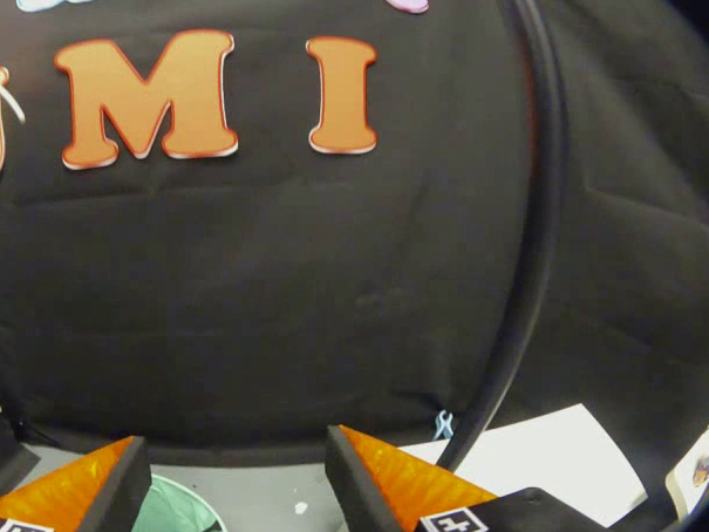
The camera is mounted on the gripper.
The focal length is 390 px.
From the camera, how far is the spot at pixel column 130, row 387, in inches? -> 33.4
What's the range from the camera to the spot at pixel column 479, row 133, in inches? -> 37.0
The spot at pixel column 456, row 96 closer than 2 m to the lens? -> Yes
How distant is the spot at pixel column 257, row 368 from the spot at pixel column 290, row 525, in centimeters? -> 59.5
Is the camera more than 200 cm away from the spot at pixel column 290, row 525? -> No
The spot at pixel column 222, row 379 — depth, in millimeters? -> 945
